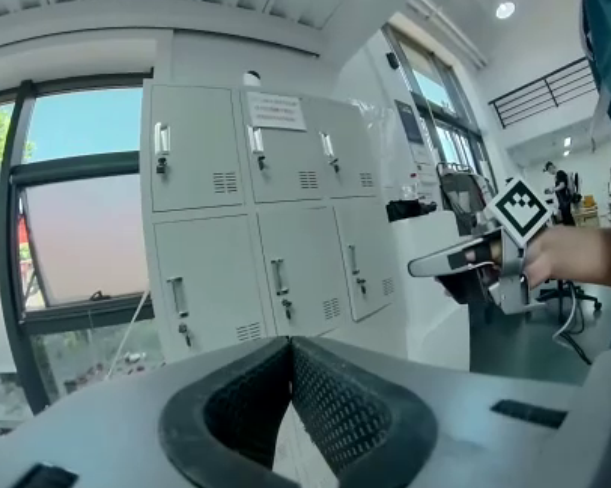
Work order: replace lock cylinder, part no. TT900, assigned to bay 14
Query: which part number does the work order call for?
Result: TT900
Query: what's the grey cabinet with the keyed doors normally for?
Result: storing belongings securely
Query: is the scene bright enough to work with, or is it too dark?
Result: bright enough, daylit
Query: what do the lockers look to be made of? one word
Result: metal
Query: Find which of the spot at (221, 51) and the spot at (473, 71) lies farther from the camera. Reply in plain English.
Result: The spot at (473, 71).
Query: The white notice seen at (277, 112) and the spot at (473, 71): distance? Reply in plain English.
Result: The distance is about 7.37 meters.
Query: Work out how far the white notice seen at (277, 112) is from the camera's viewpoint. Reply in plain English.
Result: The white notice seen at (277, 112) sits about 0.76 meters away.
